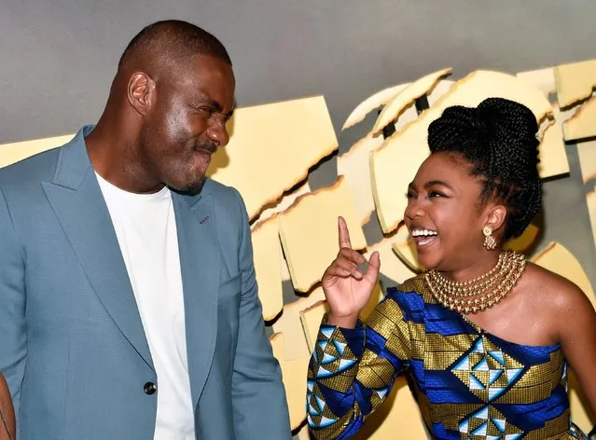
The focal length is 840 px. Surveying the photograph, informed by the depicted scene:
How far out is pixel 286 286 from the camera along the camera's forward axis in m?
3.08

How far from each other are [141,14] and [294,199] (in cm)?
84

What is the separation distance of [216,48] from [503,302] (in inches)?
46.4

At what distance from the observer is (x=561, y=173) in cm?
340

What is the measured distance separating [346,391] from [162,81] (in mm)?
1044

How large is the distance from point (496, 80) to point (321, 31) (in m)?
0.75

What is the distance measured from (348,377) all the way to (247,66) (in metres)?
1.19

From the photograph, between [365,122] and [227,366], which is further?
[365,122]

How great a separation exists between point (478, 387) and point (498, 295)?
0.95ft

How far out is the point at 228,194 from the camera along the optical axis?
2543mm

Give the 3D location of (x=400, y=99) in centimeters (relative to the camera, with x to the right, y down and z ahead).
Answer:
(39, -46, 319)

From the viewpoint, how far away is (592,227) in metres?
3.45

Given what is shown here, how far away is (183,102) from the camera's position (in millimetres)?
2215

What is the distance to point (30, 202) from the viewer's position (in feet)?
6.84

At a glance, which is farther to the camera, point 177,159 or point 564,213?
point 564,213

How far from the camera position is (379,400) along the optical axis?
8.61 ft

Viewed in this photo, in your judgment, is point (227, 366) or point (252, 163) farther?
point (252, 163)

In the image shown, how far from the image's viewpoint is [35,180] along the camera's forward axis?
6.99ft

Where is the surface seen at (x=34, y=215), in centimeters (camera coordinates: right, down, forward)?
(-65, -1, 208)

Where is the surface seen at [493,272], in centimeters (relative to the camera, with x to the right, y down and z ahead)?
(62, 17, 262)

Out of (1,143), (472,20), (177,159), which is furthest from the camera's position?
(472,20)

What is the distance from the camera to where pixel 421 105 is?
3240 mm

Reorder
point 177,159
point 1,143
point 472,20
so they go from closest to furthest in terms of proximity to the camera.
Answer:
point 177,159 → point 1,143 → point 472,20
